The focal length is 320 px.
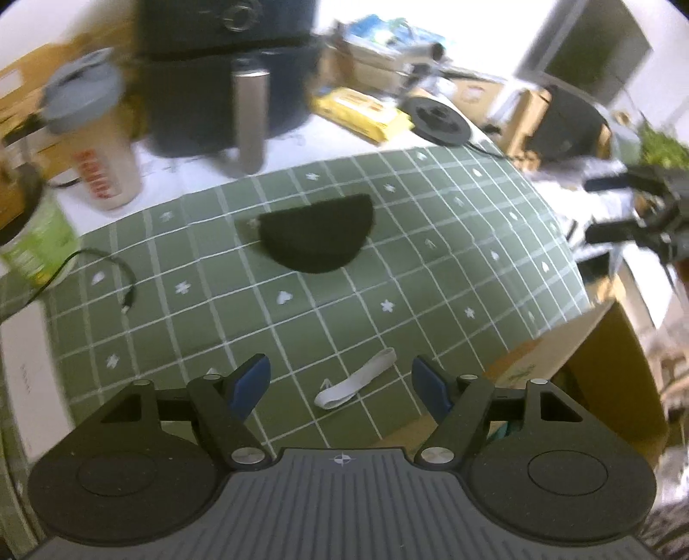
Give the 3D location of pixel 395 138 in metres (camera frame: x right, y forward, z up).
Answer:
(0.090, 0.485, 0.246)

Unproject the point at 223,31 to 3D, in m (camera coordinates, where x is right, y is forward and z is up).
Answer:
(-0.131, 0.250, 0.283)

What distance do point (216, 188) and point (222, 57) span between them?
16.5cm

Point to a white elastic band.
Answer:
(356, 384)

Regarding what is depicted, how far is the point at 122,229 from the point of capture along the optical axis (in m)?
0.315

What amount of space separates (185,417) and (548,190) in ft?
2.492

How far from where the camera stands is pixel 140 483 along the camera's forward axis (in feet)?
0.139

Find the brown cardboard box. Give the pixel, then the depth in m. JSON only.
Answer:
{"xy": [603, 379], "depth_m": 0.225}

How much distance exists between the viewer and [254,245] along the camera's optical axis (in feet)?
1.121

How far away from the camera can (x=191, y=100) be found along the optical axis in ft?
0.965

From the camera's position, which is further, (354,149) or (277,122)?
(354,149)

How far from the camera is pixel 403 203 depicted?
419mm

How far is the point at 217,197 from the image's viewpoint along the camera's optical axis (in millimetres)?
361

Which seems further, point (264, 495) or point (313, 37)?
point (313, 37)

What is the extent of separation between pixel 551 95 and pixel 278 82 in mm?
577

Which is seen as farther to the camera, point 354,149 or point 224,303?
point 354,149

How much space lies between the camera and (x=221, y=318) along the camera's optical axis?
29.9 cm

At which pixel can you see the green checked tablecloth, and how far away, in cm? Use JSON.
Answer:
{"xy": [452, 224], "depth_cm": 42.1}

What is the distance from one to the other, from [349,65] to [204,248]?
38.1cm

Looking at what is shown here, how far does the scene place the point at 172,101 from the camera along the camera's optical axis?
288 mm
